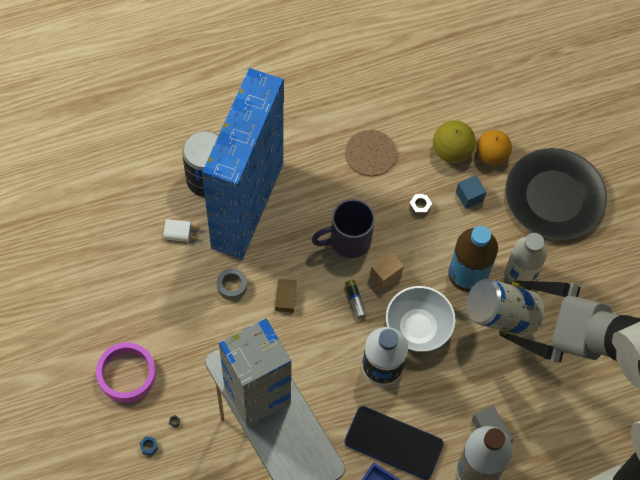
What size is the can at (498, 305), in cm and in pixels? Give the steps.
True span ~ 12.4 cm
Opposite edges: (468, 297), (542, 318)
Span in the image = sqrt((542 - 468)**2 + (318 - 297)**2) = 77 px
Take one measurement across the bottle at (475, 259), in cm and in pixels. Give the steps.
True span ~ 6.5 cm
Opposite edges: (453, 252), (492, 265)
Span in the image = sqrt((492 - 453)**2 + (265 - 252)**2) = 41 px
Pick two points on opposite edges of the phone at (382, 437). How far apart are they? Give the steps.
True span ~ 14.6 cm
Opposite edges: (351, 424), (436, 460)
Span in the image = sqrt((436 - 351)**2 + (460 - 424)**2) = 92 px
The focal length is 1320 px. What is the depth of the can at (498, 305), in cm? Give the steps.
Distance = focal length * true span / span in the image = 1320 * 12.4 / 77 = 212.6 cm
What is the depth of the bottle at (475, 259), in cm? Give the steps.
Distance = focal length * true span / span in the image = 1320 * 6.5 / 41 = 209.3 cm
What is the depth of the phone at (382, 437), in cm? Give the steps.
Distance = focal length * true span / span in the image = 1320 * 14.6 / 92 = 209.5 cm
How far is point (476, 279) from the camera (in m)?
2.16
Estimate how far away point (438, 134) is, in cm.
227.2
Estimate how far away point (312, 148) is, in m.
2.32
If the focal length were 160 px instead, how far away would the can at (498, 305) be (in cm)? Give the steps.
Distance = focal length * true span / span in the image = 160 * 12.4 / 77 = 25.8 cm
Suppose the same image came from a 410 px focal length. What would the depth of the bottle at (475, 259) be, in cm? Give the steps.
Distance = focal length * true span / span in the image = 410 * 6.5 / 41 = 65.0 cm
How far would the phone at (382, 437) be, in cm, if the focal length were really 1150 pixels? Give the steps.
Distance = focal length * true span / span in the image = 1150 * 14.6 / 92 = 182.5 cm
